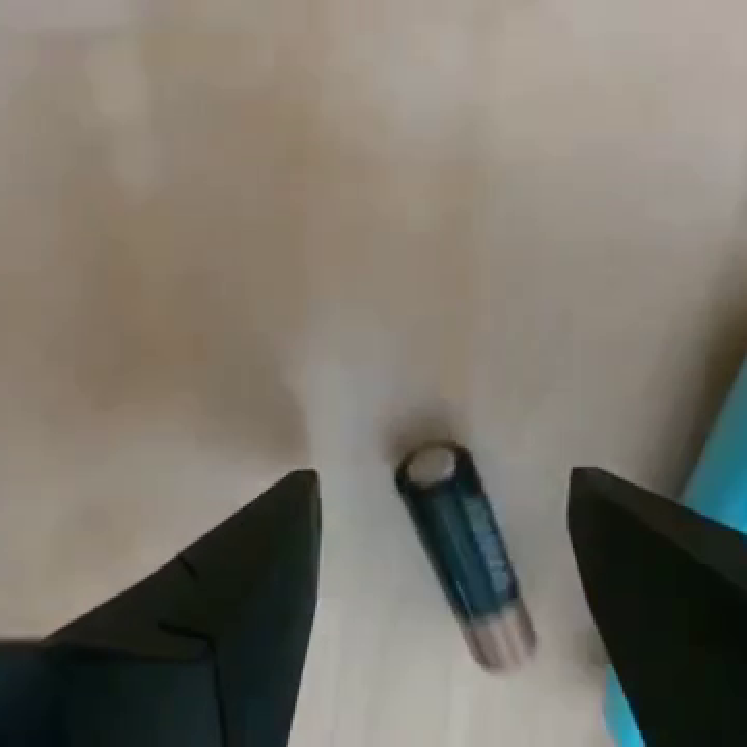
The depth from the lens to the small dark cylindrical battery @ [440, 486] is 11cm.
